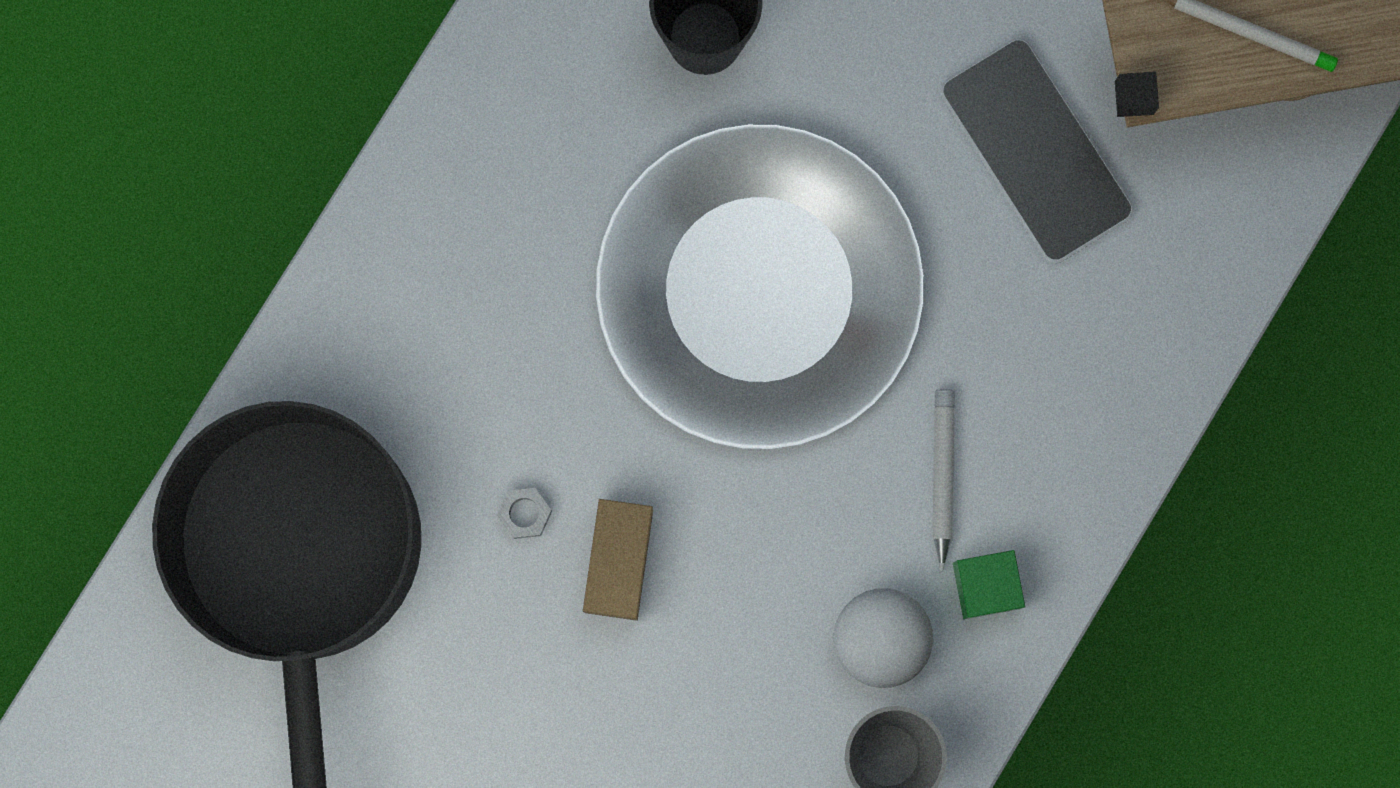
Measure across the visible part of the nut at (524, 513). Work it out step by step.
Physical size ≈ 3.7 cm
Edge pixels: (508, 491), (540, 535)
Size in pixels = √((540 − 508)² + (535 − 491)²) = 54 px
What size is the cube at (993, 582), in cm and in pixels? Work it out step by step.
Physical size ≈ 4.2 cm
Edge pixels: (958, 590), (1019, 578)
Size in pixels = √((1019 − 958)² + (590 − 578)²) = 62 px
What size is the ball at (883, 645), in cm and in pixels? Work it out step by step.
Physical size ≈ 6.5 cm
Edge pixels: (883, 588), (883, 687)
Size in pixels = 687 − 588 = 99 px
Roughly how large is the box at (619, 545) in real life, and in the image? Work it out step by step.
Physical size ≈ 7.7 cm
Edge pixels: (609, 616), (626, 502)
Size in pixels = √((626 − 609)² + (616 − 502)²) = 115 px
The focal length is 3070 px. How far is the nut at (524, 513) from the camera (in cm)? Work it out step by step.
Depth = focal length × physical size / size in pixels = 3070 × 3.7 / 54 = 210.4 cm
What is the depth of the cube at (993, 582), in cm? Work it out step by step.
Depth = focal length × physical size / size in pixels = 3070 × 4.2 / 62 = 208.0 cm
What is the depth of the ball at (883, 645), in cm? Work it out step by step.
Depth = focal length × physical size / size in pixels = 3070 × 6.5 / 99 = 201.6 cm
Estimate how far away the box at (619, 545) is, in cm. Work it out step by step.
Depth = focal length × physical size / size in pixels = 3070 × 7.7 / 115 = 205.6 cm
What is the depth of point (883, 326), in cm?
209.3
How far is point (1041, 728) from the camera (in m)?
2.760
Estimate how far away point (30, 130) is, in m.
2.815
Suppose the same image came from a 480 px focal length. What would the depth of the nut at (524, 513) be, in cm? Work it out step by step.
Depth = focal length × physical size / size in pixels = 480 × 3.7 / 54 = 32.9 cm
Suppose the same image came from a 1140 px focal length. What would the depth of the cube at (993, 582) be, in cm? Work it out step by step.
Depth = focal length × physical size / size in pixels = 1140 × 4.2 / 62 = 77.2 cm
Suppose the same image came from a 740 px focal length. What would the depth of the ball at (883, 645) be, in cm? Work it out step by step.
Depth = focal length × physical size / size in pixels = 740 × 6.5 / 99 = 48.6 cm
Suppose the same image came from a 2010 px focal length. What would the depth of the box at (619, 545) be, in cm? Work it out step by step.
Depth = focal length × physical size / size in pixels = 2010 × 7.7 / 115 = 134.6 cm
